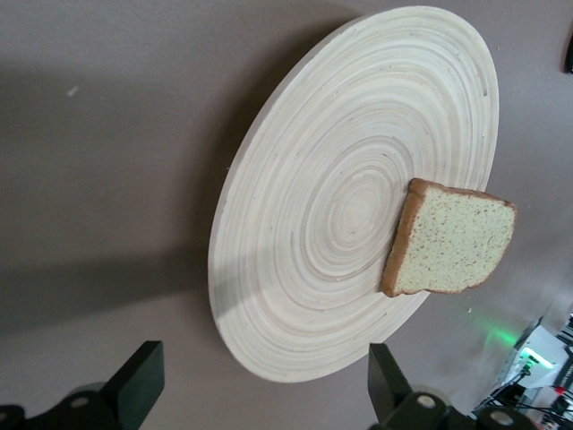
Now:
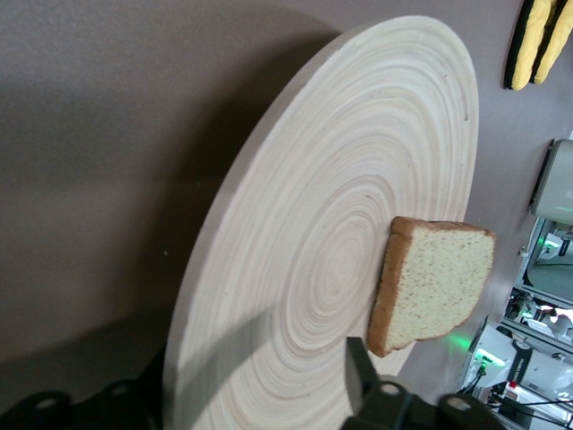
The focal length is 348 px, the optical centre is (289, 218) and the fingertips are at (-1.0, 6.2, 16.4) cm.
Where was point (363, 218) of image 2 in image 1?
[380, 173]
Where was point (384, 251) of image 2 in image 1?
[401, 207]
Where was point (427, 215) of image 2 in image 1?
[447, 181]
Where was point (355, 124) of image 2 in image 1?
[369, 90]
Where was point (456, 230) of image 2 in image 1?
[471, 196]
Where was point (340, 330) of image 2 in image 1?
[355, 266]
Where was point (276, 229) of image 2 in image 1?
[297, 163]
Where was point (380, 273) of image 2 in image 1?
[396, 226]
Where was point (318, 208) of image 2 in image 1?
[336, 155]
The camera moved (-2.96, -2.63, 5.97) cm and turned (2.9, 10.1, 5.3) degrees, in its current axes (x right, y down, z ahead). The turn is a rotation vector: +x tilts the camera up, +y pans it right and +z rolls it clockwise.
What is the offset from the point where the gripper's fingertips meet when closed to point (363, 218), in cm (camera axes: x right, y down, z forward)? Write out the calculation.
In image 1: (380, 173)
Lens distortion: small
Without the rotation = (380, 173) rotated by (-2.9, -10.1, -5.3) degrees = (313, 187)
Parallax in x = 313 - 363 = -50 px
Pixels from centre = 313 - 289 = 24 px
Depth = (focal length * move right - pixels from centre * move ahead) / parallax = (348 * (-2.96) - 24 * 5.97) / (-50) = (-1030.08 - 143.28) / (-50) = -1173.36 / (-50) = 23.5 cm
Right of the camera = (x - centre x) * depth / focal length = (363 - 289) * 23.5 / 348 = 5.0 cm
Down from the camera = (y - centre y) * depth / focal length = (218 - 218) * 23.5 / 348 = 0.0 cm
Offset = (right, down, depth) - fingertips = (5.0, 0.0, 23.5) - (-1.0, 6.2, 16.4) = (6.0, -6.2, 7.1) cm
Between the fingers? no
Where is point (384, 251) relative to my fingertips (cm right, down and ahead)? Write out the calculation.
In image 1: (401, 207)
Lens distortion: small
Without the rotation = (401, 207) rotated by (-2.9, -10.1, -5.3) degrees = (336, 218)
Parallax in x = 336 - 384 = -48 px
Pixels from centre = 336 - 289 = 47 px
Depth = (focal length * move right - pixels from centre * move ahead) / parallax = (348 * (-2.96) - 47 * 5.97) / (-48) = (-1030.08 - 280.59) / (-48) = -1310.67 / (-48) = 27.3 cm
Right of the camera = (x - centre x) * depth / focal length = (384 - 289) * 27.3 / 348 = 7.5 cm
Down from the camera = (y - centre y) * depth / focal length = (251 - 218) * 27.3 / 348 = 2.6 cm
Offset = (right, down, depth) - fingertips = (7.5, 2.6, 27.3) - (-1.0, 6.2, 16.4) = (8.5, -3.6, 10.9) cm
Between the fingers? no
